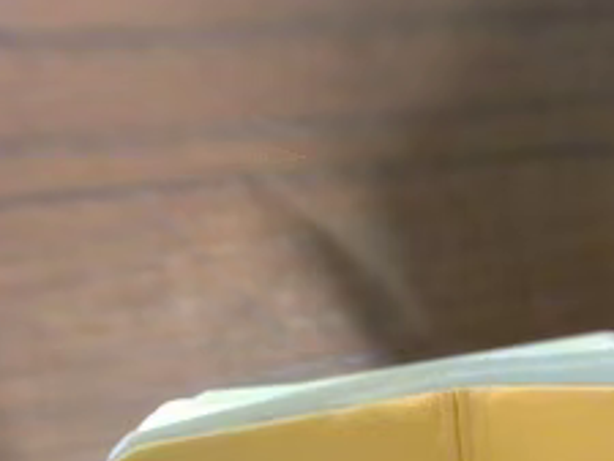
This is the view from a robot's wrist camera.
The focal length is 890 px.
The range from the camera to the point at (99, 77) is 194 millimetres.
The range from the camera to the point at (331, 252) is 179 millimetres.
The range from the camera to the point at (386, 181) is 177 millimetres.
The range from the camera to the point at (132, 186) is 191 millimetres.
